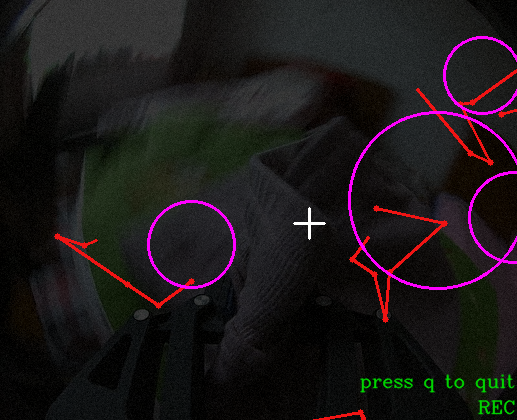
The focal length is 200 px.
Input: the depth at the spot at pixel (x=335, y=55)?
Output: 43.7 inches
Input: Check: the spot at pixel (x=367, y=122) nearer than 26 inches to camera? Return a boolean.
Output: false
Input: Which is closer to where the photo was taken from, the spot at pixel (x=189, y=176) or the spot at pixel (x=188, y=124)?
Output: the spot at pixel (x=189, y=176)
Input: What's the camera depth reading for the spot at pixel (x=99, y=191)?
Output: 10.1 inches
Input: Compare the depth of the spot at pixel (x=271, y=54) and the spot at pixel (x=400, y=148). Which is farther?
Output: the spot at pixel (x=271, y=54)
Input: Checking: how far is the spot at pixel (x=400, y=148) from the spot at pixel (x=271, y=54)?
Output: 55.4 inches
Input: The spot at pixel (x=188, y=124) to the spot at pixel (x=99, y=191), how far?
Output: 11.2 inches
